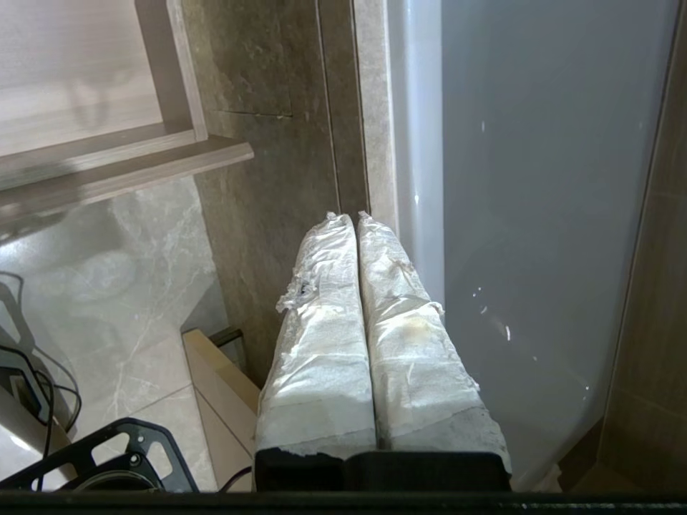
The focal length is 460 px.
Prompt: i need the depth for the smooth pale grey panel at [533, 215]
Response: about 78.0 cm

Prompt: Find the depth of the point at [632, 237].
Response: about 109.3 cm

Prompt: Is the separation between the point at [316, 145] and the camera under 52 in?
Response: yes

